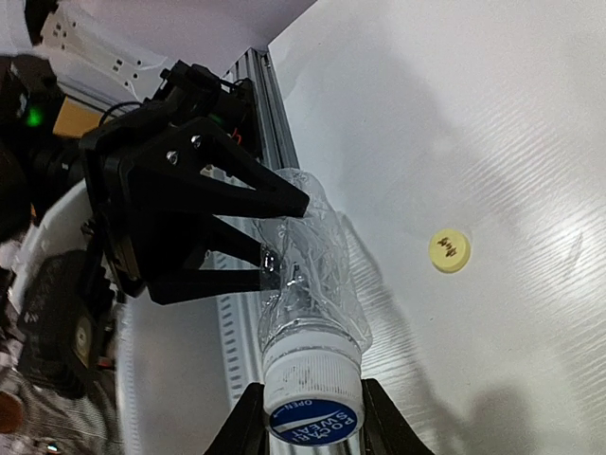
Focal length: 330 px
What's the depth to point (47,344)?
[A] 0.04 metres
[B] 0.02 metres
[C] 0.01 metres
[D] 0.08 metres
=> D
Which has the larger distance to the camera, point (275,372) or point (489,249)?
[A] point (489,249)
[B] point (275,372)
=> A
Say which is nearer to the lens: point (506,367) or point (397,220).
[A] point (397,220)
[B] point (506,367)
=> B
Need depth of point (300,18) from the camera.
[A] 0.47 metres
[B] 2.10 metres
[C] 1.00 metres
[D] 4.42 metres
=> A
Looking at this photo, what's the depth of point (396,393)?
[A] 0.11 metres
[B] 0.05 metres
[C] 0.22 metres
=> C
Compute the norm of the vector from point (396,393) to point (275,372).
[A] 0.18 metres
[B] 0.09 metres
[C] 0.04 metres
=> A
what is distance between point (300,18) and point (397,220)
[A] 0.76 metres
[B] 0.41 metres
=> B
